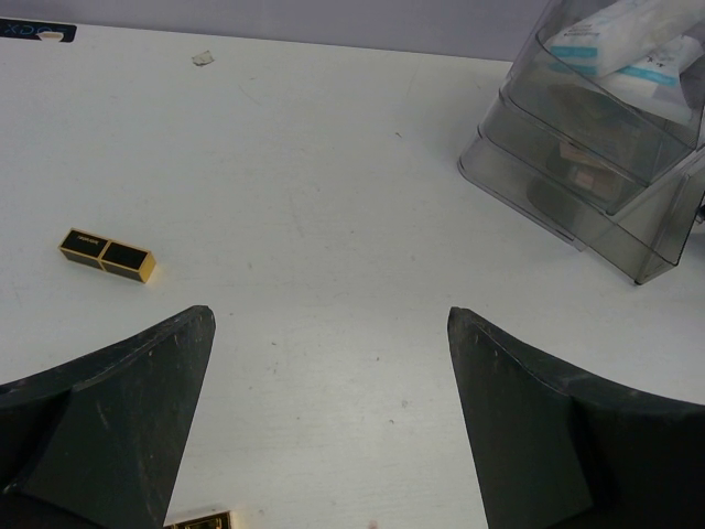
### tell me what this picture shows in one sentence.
an open dark two-fingered gripper over a scuffed white table, with a small black and gold case on the left, part of another gold-edged item at the bottom, and clear stacked bins holding white packets at the upper right.

### If the gripper moves 23 cm in the direction it points, is it still short of the black-gold tube near (107, 255), or not?
No.

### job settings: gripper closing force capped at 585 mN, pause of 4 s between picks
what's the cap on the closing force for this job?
585 mN

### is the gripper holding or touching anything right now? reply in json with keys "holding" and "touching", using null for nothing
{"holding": null, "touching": null}

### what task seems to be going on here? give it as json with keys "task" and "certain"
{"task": "possibly picking up or tidying small items on a white table", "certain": false}

### Would you need to slide right to line up with the black-gold tube near (107, 255)?
No.

